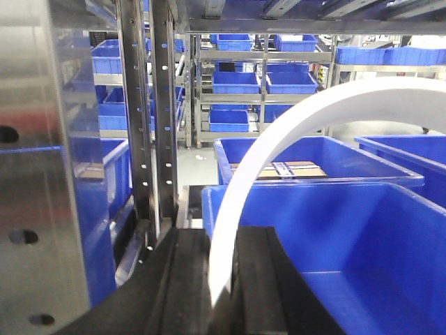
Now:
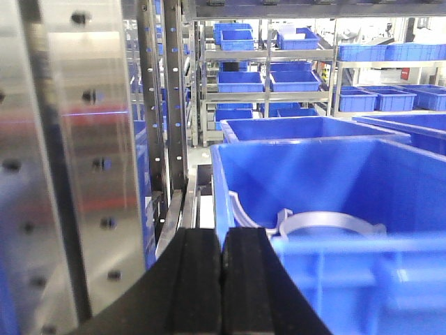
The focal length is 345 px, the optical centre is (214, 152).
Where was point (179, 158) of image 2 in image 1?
[169, 182]
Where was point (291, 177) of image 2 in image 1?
[292, 223]
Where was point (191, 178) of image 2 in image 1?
[182, 204]
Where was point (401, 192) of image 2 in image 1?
[416, 252]
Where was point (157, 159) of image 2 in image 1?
[145, 184]
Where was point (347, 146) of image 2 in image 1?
[355, 192]
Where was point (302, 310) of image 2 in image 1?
on the gripper
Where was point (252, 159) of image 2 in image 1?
[249, 203]
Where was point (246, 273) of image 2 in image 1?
on the gripper
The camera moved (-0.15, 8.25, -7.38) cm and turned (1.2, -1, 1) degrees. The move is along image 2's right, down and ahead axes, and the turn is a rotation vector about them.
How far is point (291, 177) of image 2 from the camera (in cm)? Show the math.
Same point in image 1: (292, 223)
Lens distortion: small
With the camera's turn undone = (292, 223) rotated by (-1.2, 1, -1) degrees = (300, 229)
Parallax in y = 229 - 177 = 52 px
Pixels from centre = 229 - 152 = 77 px
Depth = (focal length * move down - pixels from centre * move ahead) / parallax = (345 * 8.25 - 77 * (-7.38)) / 52 = (2846.25 - (-568.26)) / 52 = 3414.51 / 52 = 65.7 cm
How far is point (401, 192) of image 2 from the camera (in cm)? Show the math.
Same point in image 1: (416, 252)
Lens distortion: small
With the camera's turn undone = (416, 252) rotated by (-1.2, 1, -1) degrees = (427, 257)
Parallax in y = 257 - 192 = 65 px
Pixels from centre = 257 - 152 = 105 px
Depth = (focal length * move down - pixels from centre * move ahead) / parallax = (345 * 8.25 - 105 * (-7.38)) / 65 = (2846.25 - (-774.9)) / 65 = 3621.15 / 65 = 55.7 cm
